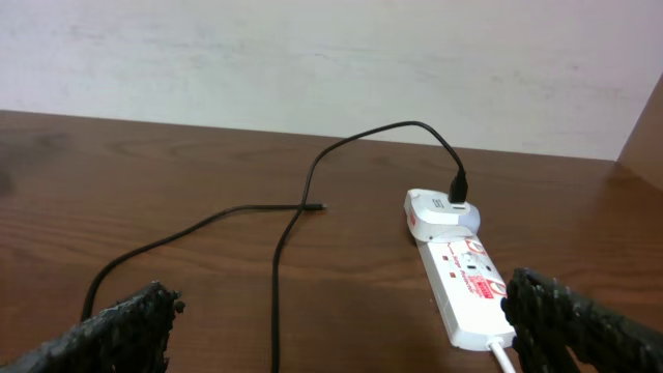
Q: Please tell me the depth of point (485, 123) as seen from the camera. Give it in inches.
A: Somewhere near 23.1 inches.
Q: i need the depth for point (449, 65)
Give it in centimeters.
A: Its depth is about 54.4 centimeters.
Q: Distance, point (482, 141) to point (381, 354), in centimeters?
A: I'd say 46.9 centimeters.
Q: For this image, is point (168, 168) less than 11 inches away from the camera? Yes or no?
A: no
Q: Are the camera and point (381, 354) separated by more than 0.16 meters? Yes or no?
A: yes
